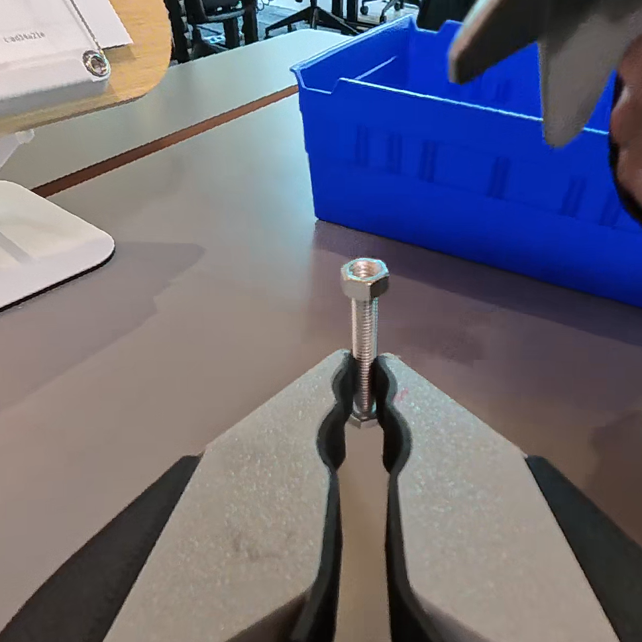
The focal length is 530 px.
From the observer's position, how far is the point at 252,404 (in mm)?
273

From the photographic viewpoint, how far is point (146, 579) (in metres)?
0.07

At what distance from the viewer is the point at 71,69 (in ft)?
0.95

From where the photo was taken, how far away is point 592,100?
0.17 meters

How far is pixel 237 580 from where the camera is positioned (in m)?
0.07

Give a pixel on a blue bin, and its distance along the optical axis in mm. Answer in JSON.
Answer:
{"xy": [454, 176], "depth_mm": 354}

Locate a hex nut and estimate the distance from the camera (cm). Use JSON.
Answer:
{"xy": [364, 276], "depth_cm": 12.4}

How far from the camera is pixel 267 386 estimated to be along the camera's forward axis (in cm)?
28.4

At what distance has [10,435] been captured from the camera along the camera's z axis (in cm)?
25.8

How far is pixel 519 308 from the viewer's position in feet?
1.12
